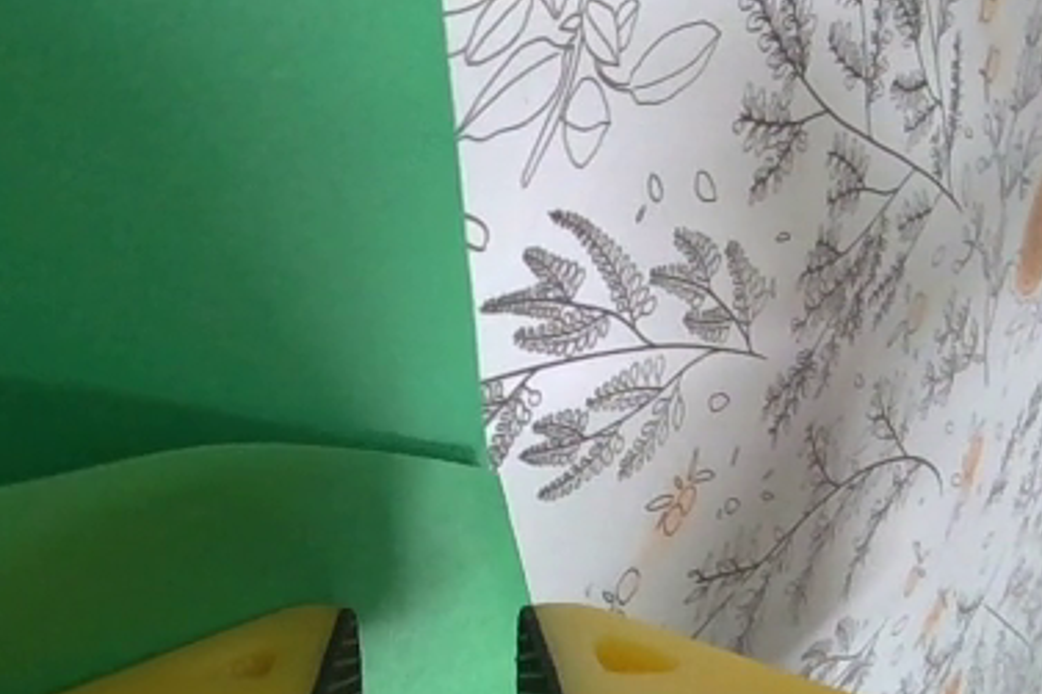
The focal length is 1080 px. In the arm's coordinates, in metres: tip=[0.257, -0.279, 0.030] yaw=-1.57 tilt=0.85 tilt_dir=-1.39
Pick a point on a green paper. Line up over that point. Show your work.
Green paper: pixel (92, 136)
Where the gripper would land: (380, 617)
Error right in the picture ~ -0.021 m
Error up in the picture ~ 0.048 m
Picture right, in the arm's axes = (cos(yaw), sin(yaw)) = (cos(-1.57), sin(-1.57)) = (0.001, -1.000)
Picture up, in the arm's axes = (-sin(yaw), cos(yaw)) = (1.000, 0.001)
Move = error right * picture right + error up * picture up = -0.021 * (0.001, -1.000) + 0.048 * (1.000, 0.001) = (0.048, 0.021) m
Target = tip + move = (0.257, -0.279) + (0.048, 0.021) = (0.305, -0.258) m
Distance to move = sqrt(0.048**2 + 0.021**2) = 0.052 m
Lined up already (within 0.02 m)? 0.052 >= 0.02, so no
